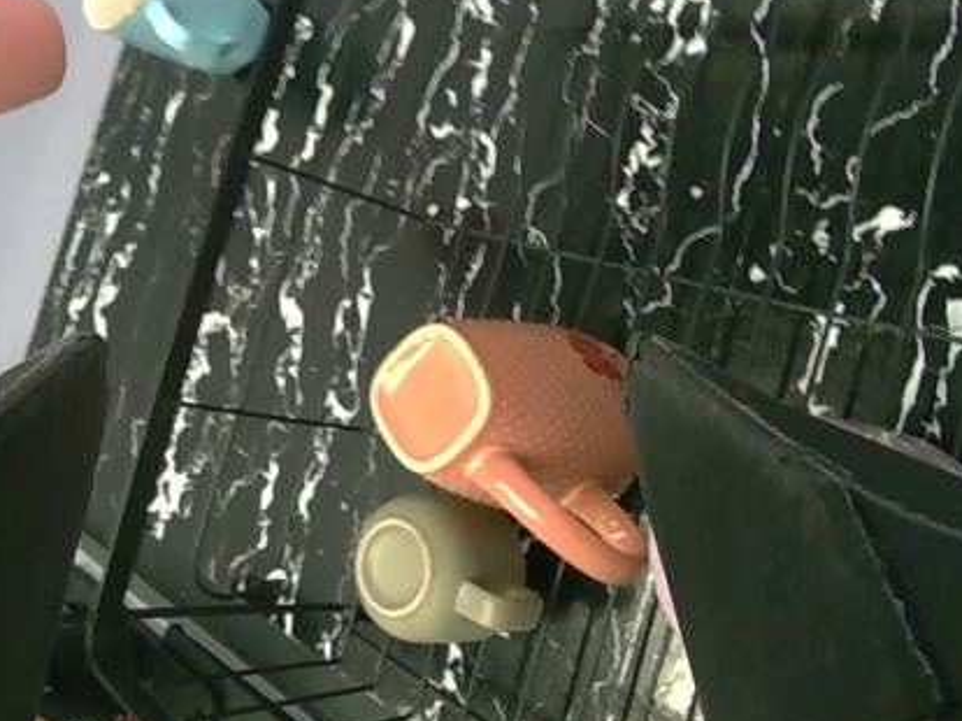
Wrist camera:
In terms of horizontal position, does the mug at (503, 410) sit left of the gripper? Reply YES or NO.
NO
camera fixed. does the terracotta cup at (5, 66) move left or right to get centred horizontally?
right
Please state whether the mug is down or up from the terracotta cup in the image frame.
down
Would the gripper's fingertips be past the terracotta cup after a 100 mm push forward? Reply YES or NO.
NO
